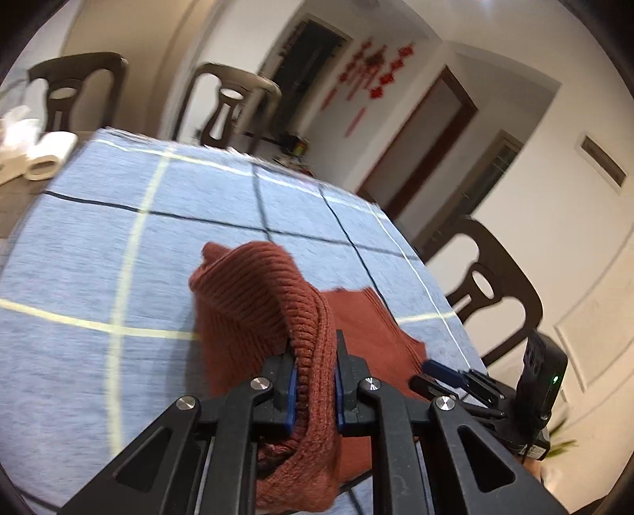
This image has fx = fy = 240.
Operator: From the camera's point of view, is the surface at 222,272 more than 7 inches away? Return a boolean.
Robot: false
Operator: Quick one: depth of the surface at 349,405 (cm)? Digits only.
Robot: 7.3
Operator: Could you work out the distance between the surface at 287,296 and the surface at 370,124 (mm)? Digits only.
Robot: 2566
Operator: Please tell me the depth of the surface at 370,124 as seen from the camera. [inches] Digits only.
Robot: 82.8
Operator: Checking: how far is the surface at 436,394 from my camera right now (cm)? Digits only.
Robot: 18.5
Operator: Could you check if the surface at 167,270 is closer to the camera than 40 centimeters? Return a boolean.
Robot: true
